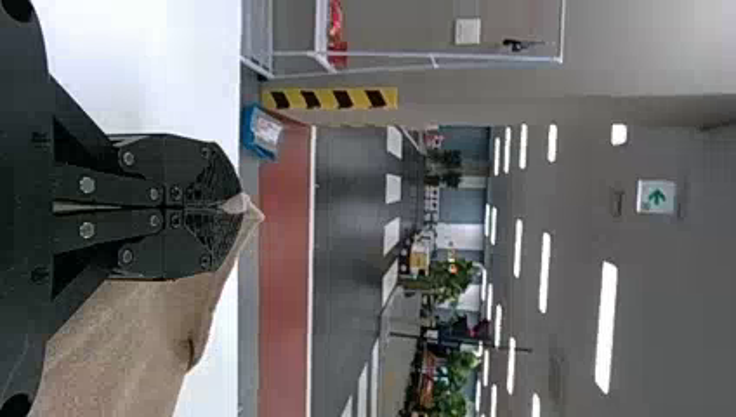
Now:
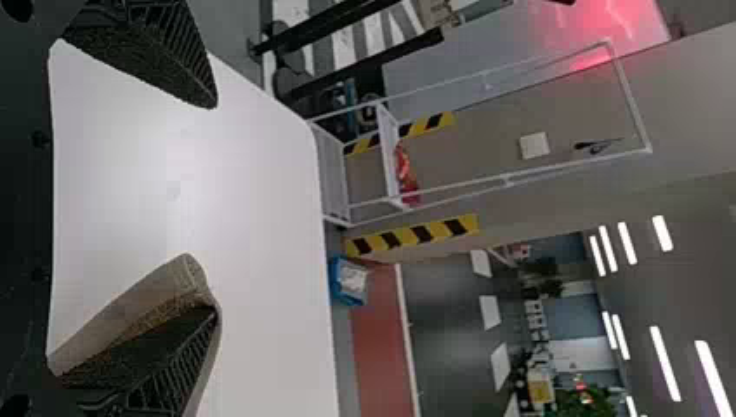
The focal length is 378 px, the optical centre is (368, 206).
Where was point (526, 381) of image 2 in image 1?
[410, 250]
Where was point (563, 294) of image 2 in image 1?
[459, 185]
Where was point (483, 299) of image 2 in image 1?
[389, 177]
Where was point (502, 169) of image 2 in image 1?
[432, 48]
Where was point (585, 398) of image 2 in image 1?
[452, 268]
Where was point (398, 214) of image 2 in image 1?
[323, 74]
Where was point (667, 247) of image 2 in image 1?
[552, 158]
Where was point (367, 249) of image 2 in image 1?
[285, 104]
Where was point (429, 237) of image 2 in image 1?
[349, 103]
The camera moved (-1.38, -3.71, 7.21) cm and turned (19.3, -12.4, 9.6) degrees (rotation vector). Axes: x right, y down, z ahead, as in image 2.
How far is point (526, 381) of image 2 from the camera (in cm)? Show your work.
Match in image 1: (410, 250)
Lens distortion: small
Without the rotation = (410, 250) rotated by (-19.3, 12.4, -9.6) degrees = (526, 379)
Disparity in y = 379 - 381 = -2 px, too small to triangulate
Depth by eye ≈ 779.3 cm
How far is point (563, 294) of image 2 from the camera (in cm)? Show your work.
Match in image 1: (459, 185)
Lens distortion: small
Without the rotation = (459, 185) rotated by (-19.3, 12.4, -9.6) degrees = (563, 294)
Disparity in x = 563 - 563 = 0 px, too small to triangulate
Depth by eye ≈ 1303.4 cm
